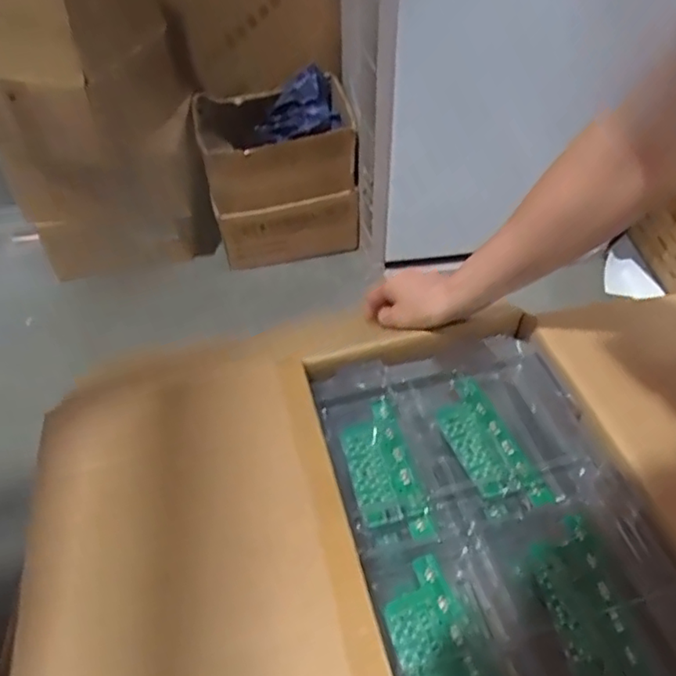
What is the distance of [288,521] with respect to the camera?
0.52 meters

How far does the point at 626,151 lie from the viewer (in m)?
0.42

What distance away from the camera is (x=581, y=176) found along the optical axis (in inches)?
17.40

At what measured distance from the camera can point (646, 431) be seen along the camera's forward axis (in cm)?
50.6

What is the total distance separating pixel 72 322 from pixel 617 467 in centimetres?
120.0

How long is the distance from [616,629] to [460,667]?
0.384 feet

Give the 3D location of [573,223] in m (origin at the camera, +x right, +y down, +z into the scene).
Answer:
(0.186, -0.091, 0.462)

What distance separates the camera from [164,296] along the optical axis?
1439mm

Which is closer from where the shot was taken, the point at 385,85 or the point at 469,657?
the point at 469,657

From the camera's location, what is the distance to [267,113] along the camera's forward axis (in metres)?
1.35

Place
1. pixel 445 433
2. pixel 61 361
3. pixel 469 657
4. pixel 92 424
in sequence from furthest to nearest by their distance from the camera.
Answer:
pixel 61 361 → pixel 445 433 → pixel 92 424 → pixel 469 657

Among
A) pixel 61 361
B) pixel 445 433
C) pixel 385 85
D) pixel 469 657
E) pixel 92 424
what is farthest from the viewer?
pixel 61 361

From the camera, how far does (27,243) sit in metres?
1.49

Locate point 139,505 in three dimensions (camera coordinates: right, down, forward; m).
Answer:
(-0.166, 0.141, 0.489)

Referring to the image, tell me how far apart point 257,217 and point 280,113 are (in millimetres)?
248

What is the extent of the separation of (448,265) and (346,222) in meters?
0.26

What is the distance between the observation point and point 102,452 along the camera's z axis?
0.48 metres

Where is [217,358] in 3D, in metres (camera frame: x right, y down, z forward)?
(-0.128, 0.022, 0.620)

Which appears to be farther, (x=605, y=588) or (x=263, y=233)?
(x=263, y=233)

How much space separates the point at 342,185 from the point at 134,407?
91.1 centimetres

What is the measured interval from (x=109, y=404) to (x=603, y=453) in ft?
1.41

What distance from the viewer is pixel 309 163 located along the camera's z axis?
1215 mm

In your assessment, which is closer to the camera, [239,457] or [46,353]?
[239,457]
